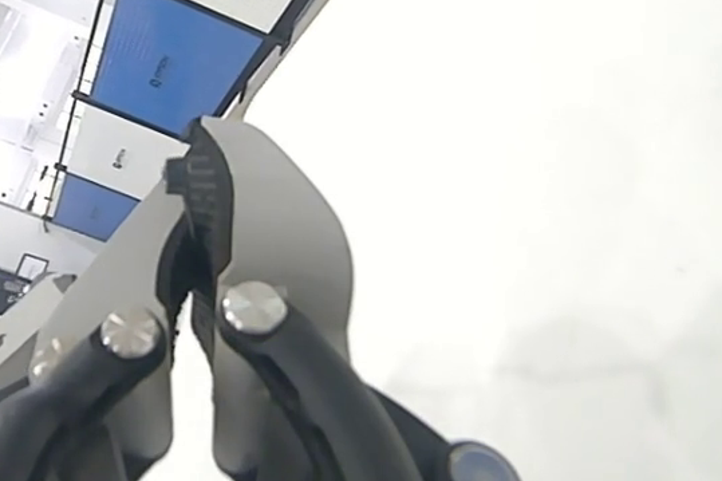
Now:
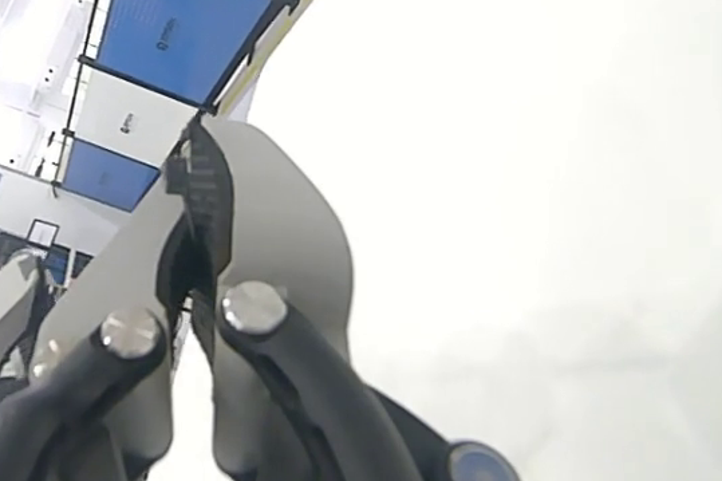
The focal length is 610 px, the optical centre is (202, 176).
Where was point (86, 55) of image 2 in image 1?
[80, 91]
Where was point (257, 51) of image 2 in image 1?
[249, 89]
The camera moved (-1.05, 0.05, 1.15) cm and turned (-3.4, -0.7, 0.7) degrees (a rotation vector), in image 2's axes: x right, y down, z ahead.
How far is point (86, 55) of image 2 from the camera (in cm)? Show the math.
Same point in image 1: (80, 91)
Lens distortion: small
Without the rotation = (80, 91) rotated by (3.4, 0.7, -0.7) degrees = (85, 55)
Parallax in x = 85 - 86 = -1 px, too small to triangulate
Estimated depth ≈ 389.3 cm
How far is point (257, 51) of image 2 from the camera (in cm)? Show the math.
Same point in image 1: (249, 89)
Lens distortion: small
Without the rotation = (249, 89) rotated by (3.4, 0.7, -0.7) degrees = (256, 51)
Parallax in x = 256 - 257 = -1 px, too small to triangulate
Estimated depth ≈ 344.7 cm
